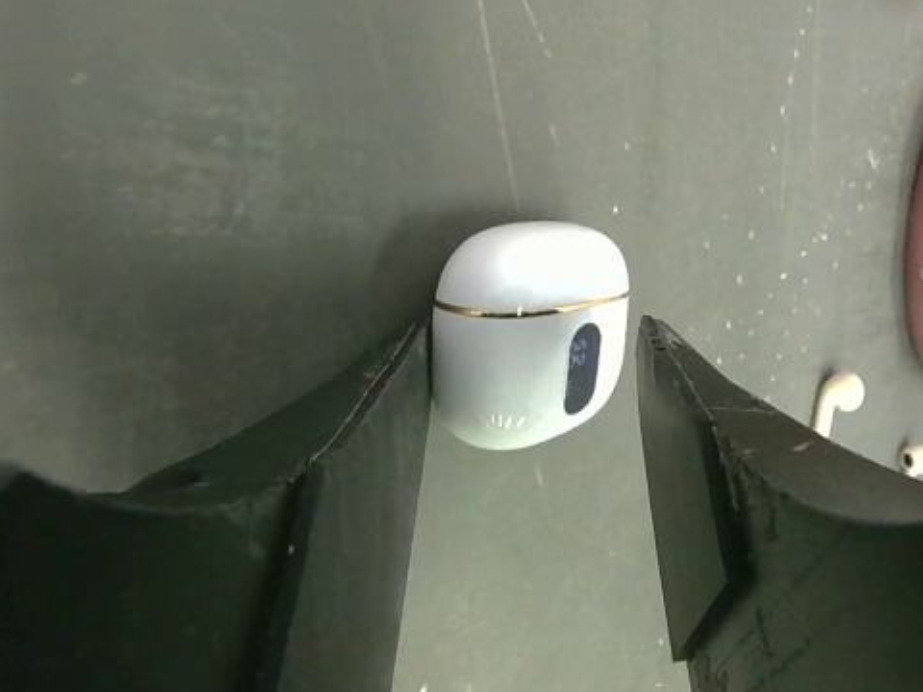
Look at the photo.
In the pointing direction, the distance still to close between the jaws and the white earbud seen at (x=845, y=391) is 6.7 cm.
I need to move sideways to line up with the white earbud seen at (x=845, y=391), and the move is 12.5 cm to the right.
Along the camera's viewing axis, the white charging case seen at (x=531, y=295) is 14.0 cm out.
